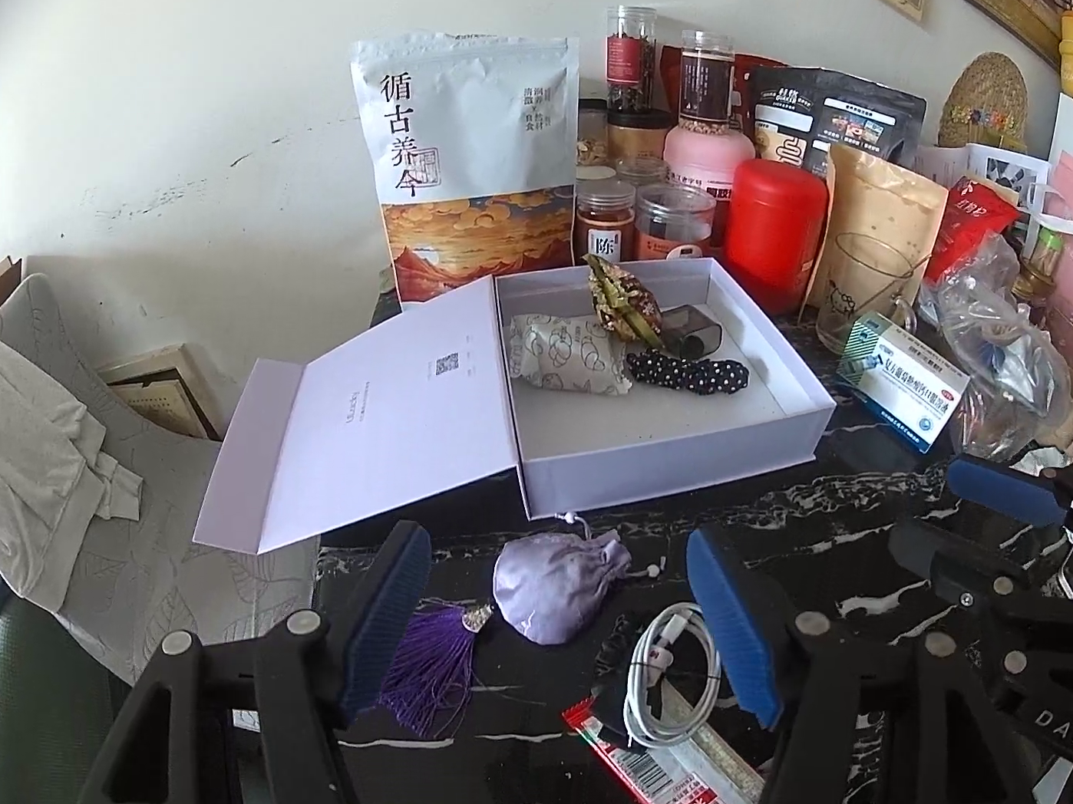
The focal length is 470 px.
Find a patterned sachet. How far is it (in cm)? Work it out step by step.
Pixel: (567, 363)
Edge pixels: (567, 317), (567, 391)
Size in the image = 391 − 317 = 74 px
Physical size ≈ 6.1 cm
Depth = focal length × physical size ÷ size in the image = 470 × 6.1 ÷ 74 = 38.7 cm
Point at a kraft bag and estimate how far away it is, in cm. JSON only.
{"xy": [874, 227], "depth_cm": 39.2}
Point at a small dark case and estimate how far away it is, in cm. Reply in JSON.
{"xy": [691, 331], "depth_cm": 39.6}
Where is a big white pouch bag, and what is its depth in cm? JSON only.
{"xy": [475, 166], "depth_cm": 37.3}
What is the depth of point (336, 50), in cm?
41.9
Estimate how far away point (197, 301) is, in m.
0.604
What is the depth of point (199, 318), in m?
0.625
